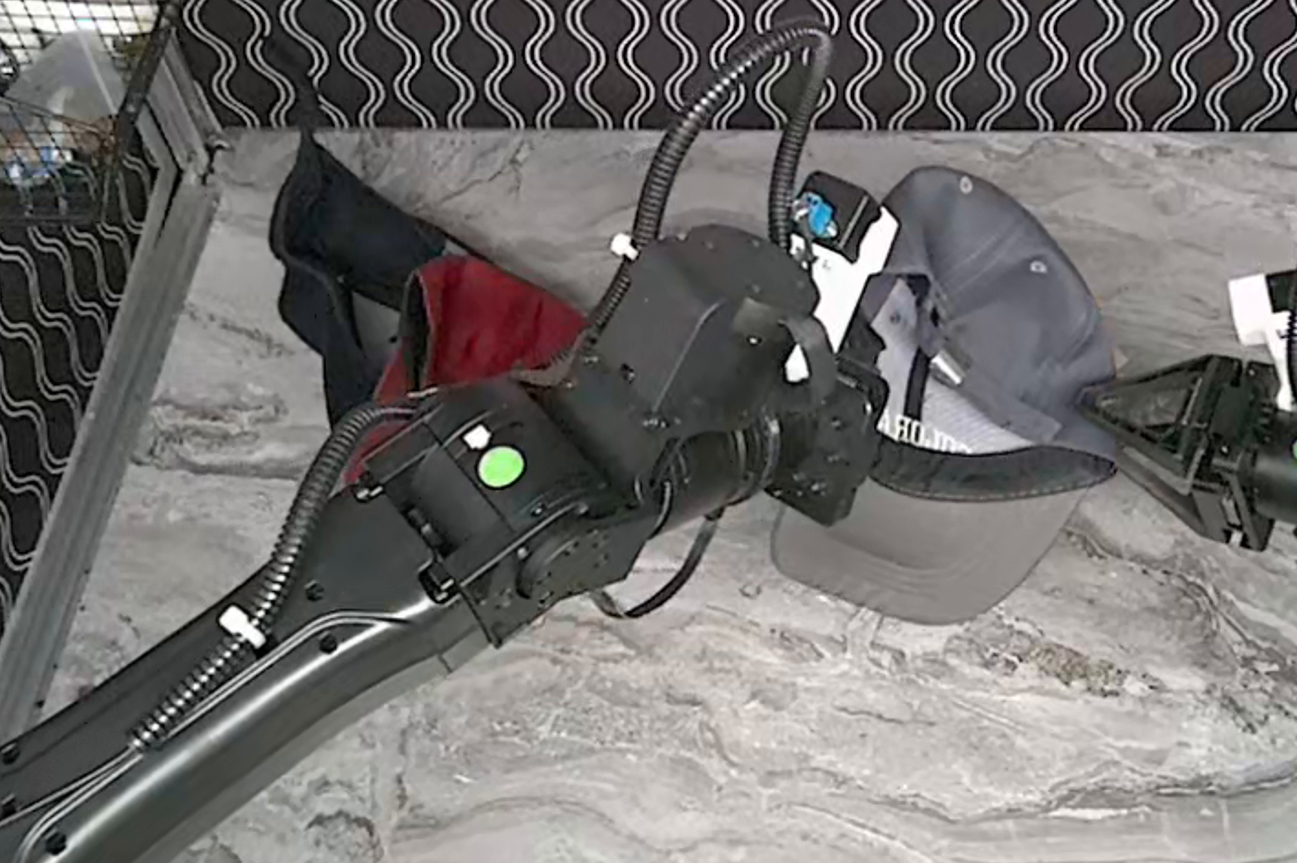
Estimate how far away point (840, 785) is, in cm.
87.3
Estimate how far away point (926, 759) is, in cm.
88.7
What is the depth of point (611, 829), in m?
0.86
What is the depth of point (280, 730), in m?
0.43
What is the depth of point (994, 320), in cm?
75.4
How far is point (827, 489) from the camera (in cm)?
60.6
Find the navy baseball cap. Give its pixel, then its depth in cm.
(346, 247), 107.3 cm
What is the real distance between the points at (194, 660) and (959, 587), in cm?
42.8
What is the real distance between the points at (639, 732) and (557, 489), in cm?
48.9
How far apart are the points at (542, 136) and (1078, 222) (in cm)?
48.8
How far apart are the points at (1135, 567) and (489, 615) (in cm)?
61.9
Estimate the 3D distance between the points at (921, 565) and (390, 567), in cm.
37.9
